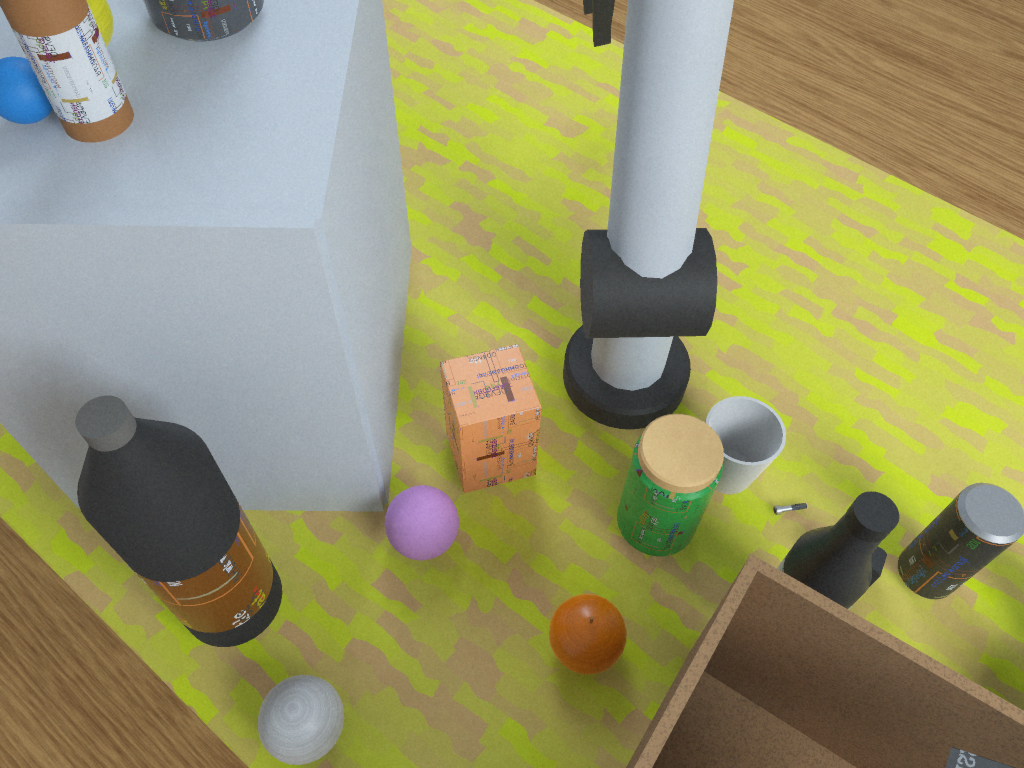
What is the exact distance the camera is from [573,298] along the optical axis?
0.98 meters

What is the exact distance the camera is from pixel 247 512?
0.83 meters

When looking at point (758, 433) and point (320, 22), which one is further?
point (758, 433)

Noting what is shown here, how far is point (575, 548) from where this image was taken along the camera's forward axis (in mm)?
811

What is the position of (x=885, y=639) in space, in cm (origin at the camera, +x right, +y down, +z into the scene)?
(23.3, 16.0, 54.5)

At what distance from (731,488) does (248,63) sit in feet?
1.82

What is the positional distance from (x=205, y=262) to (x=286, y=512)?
13.89 inches

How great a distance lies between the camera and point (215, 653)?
752 millimetres

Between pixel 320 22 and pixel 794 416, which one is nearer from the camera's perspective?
pixel 320 22

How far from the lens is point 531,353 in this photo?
0.93m

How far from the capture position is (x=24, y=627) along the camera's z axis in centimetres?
164.5

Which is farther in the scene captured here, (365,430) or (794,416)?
(794,416)

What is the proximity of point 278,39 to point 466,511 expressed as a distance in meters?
0.44

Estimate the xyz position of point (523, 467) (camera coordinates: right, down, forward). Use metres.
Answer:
(0.011, 0.080, 0.831)

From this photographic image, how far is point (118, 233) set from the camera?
513 millimetres

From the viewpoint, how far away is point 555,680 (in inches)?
29.29

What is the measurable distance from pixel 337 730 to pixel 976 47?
285.1 centimetres
